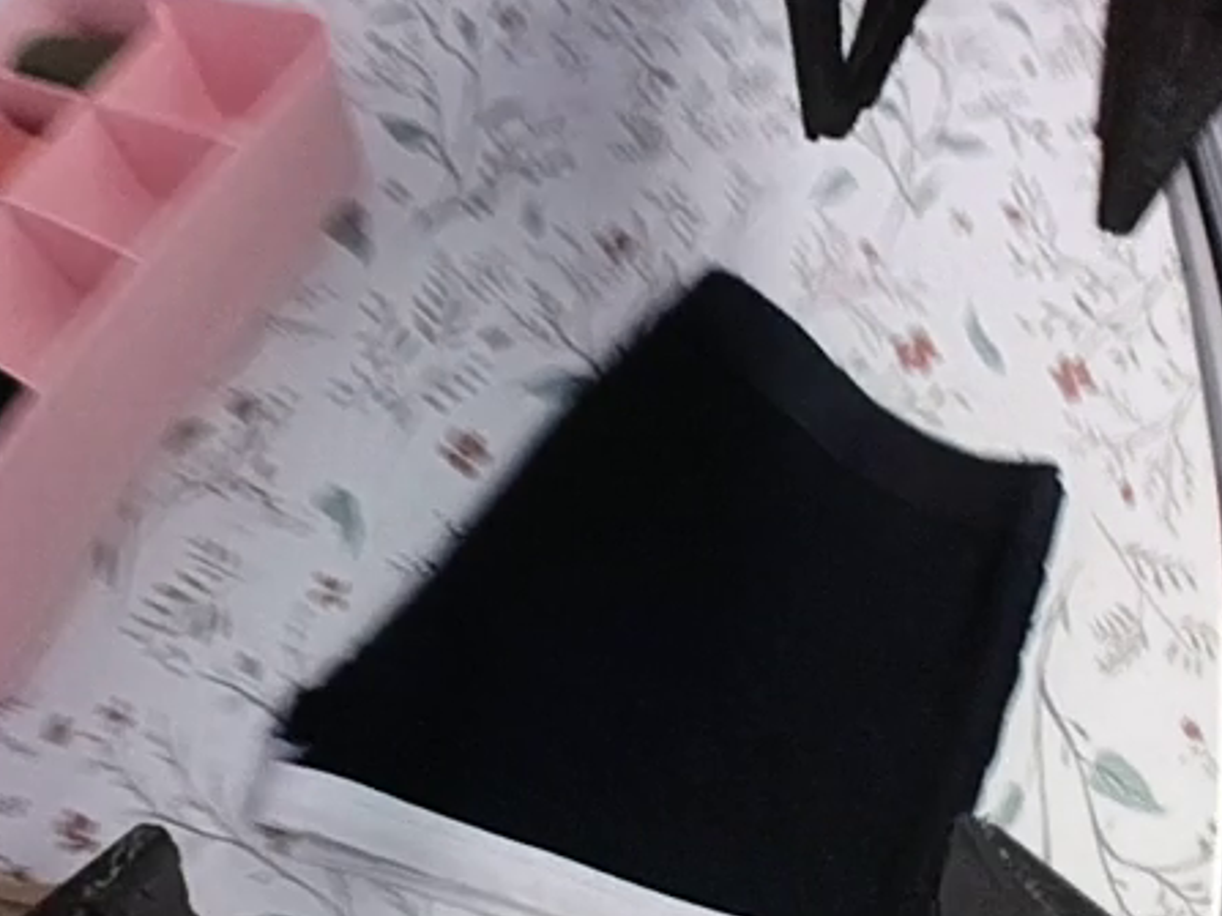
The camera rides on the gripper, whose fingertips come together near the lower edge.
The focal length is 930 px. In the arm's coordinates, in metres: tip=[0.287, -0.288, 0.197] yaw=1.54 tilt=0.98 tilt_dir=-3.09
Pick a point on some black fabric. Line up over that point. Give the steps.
Black fabric: pixel (709, 668)
Where the gripper would land: (640, 903)
Error right in the picture ≈ 0.023 m
Error up in the picture ≈ 0.072 m
Picture right, in the arm's axes = (cos(yaw), sin(yaw)) = (cos(1.54), sin(1.54)) = (0.031, 1.000)
Picture up, in the arm's axes = (-sin(yaw), cos(yaw)) = (-1.000, 0.031)
Move = error right · picture right + error up · picture up = 0.023 · (0.031, 1.000) + 0.072 · (-1.000, 0.031) = (-0.071, 0.025) m
Target = tip + move = (0.287, -0.288) + (-0.071, 0.025) = (0.216, -0.263) m
Distance to move = √((-0.071)² + 0.025²) = 0.075 m
Already lined up (within 0.02 m)? 0.075 ≥ 0.02, so no
